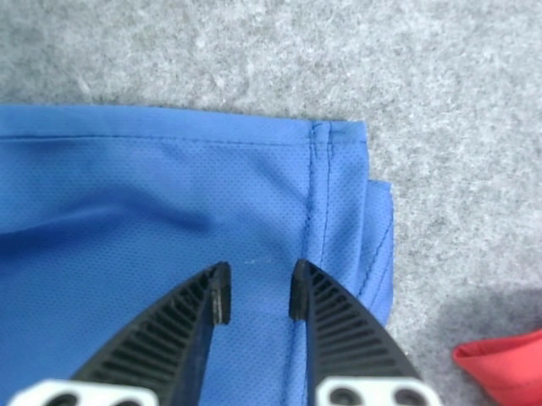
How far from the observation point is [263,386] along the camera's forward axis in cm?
13.7

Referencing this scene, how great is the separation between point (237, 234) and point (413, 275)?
0.067 metres

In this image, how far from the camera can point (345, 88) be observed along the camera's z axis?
0.142 metres

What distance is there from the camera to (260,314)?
137 millimetres

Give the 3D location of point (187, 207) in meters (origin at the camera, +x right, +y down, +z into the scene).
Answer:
(-0.026, 0.003, 0.131)

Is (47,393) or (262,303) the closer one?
(47,393)

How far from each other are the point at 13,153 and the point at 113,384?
0.092 m

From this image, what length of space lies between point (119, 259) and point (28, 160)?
1.73 inches

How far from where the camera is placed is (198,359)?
95 mm

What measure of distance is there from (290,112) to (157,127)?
0.048 metres

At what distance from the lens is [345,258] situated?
13.0 cm

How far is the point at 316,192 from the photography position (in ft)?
0.429

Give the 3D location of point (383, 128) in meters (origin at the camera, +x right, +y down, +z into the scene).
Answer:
(0.044, -0.026, 0.142)

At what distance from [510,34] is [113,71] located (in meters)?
0.147

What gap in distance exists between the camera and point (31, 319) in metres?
0.132

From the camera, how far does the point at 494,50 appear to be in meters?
0.143

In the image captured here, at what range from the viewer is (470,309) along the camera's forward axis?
0.142 m

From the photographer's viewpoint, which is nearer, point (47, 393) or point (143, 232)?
point (47, 393)

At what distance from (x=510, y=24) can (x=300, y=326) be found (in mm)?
135

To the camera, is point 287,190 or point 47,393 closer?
point 47,393

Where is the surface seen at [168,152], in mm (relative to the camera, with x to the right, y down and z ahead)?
(-32, -15, 129)
